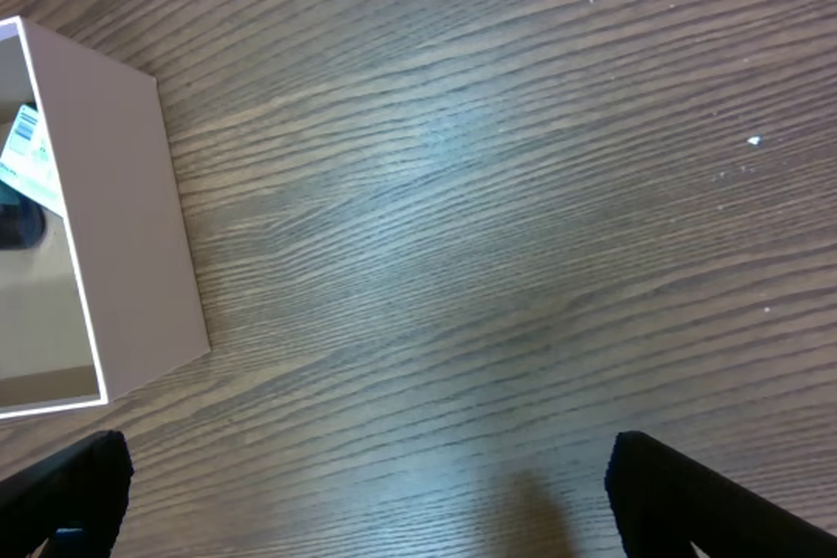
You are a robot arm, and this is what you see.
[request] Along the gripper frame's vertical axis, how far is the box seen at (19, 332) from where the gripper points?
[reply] 11.9 cm down
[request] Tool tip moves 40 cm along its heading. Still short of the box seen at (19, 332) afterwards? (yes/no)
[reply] No
